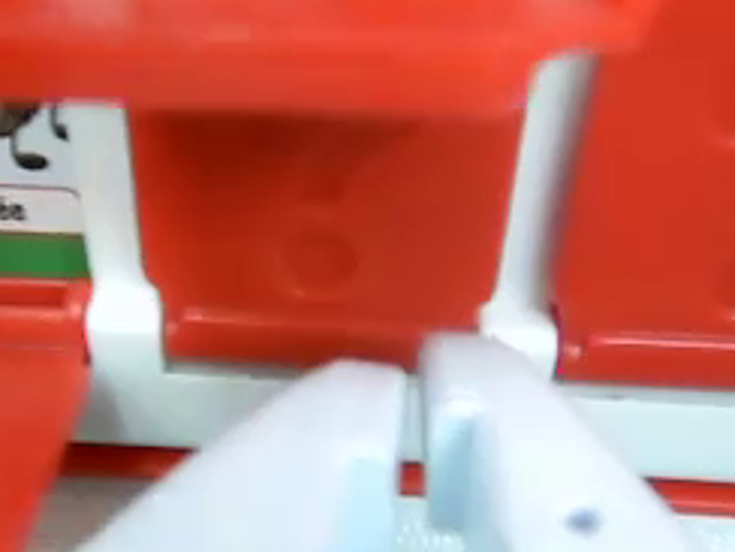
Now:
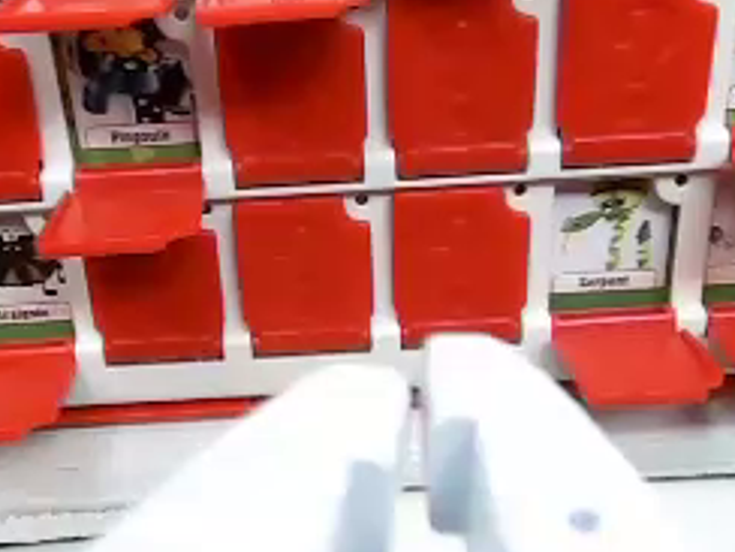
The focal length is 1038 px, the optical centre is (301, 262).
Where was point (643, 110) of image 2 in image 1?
out of view
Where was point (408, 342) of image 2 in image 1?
out of view
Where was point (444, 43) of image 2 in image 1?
out of view
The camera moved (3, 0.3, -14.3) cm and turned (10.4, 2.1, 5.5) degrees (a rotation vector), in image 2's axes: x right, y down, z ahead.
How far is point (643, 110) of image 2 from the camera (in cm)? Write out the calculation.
In image 1: out of view, so can't triangulate
Depth by eye ≈ 19.9 cm
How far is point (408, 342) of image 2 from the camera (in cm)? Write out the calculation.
In image 1: out of view, so can't triangulate
Depth by eye ≈ 22.4 cm
